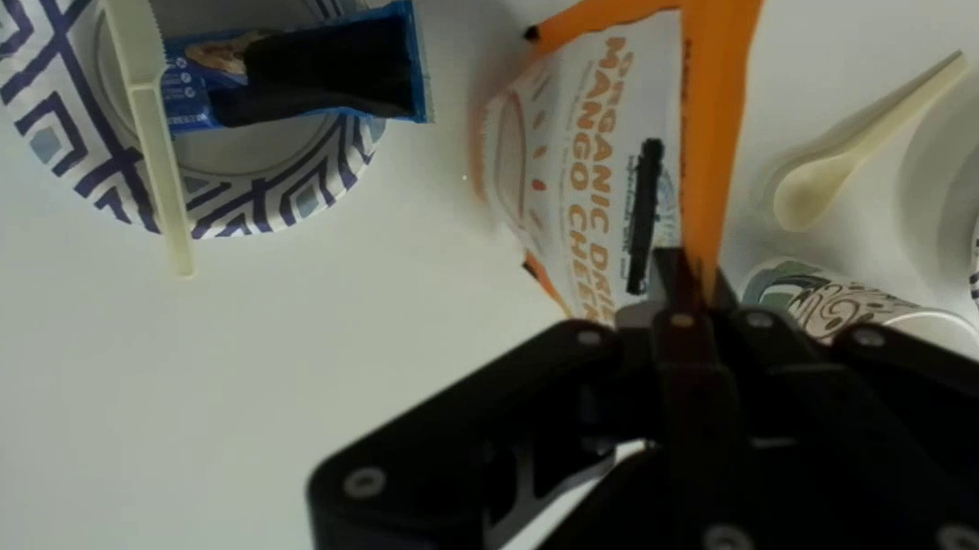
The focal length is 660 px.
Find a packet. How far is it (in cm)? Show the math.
Location: (251, 77)
Endpoints: (164, 102), (422, 59)
Size in pixels = sqrt((422 - 164)^2 + (102 - 59)^2) = 262 px
Real size ≈ 11.6 cm
Depth = focal length * real size / size in pixels = 660 * 11.6 / 262 = 29.2 cm
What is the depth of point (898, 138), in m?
0.407
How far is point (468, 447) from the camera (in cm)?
9.2
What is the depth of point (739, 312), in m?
0.132
